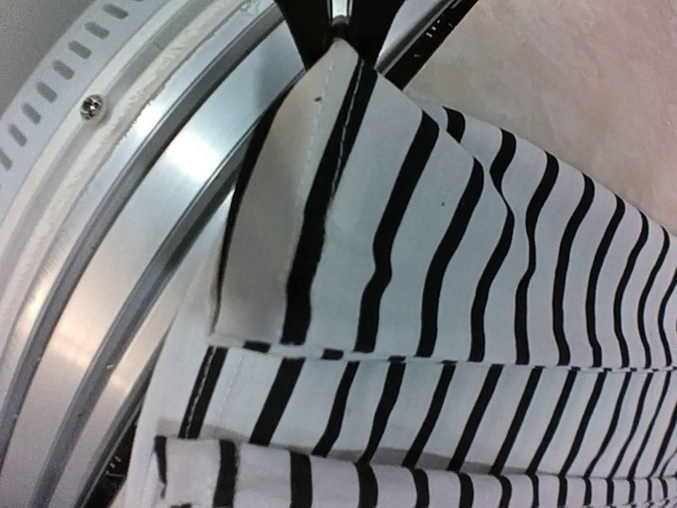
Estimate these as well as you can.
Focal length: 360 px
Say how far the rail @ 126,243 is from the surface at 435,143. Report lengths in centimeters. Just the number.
10.0
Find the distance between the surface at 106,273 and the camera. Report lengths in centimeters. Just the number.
10.4
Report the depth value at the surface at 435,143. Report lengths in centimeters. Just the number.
8.0
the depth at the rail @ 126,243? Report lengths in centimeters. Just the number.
10.6
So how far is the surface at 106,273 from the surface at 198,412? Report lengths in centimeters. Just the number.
6.3
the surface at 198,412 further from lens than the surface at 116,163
No
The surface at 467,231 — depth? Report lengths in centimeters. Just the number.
8.5
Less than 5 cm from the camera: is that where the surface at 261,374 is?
No
